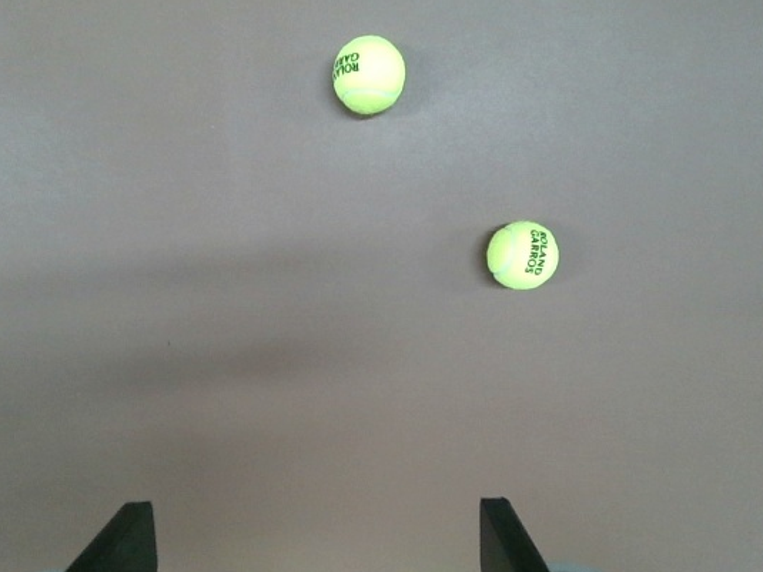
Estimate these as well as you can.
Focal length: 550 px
What is the Euclidean distance from the gripper fingertips to the ball located at (368, 73)?
A: 124 millimeters B: 67 millimeters C: 229 millimeters D: 423 millimeters
Answer: D
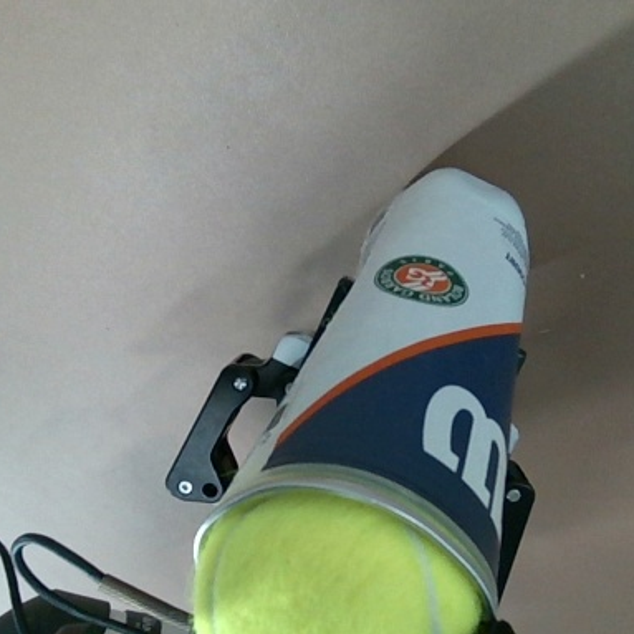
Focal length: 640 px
What is the Euclidean distance from the gripper fingertips to the ball?
A: 63 millimeters B: 38 millimeters C: 13 millimeters D: 22 millimeters
Answer: B
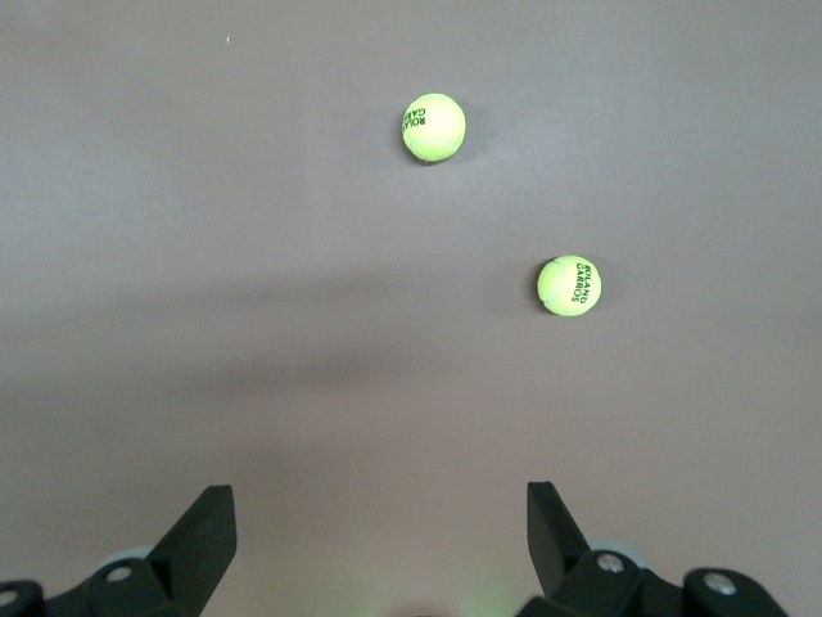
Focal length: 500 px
What is the Euclidean distance from the gripper fingertips to the ball located at (434, 118)?
A: 675 millimeters B: 424 millimeters
Answer: B
